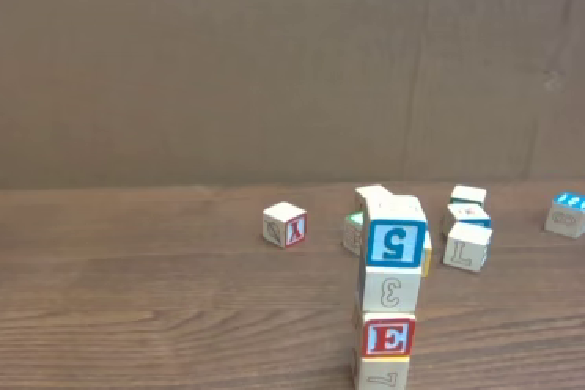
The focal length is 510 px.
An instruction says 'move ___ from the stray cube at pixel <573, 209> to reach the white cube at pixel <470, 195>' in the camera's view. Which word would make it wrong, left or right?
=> right
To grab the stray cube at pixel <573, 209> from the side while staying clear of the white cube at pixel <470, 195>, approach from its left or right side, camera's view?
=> right
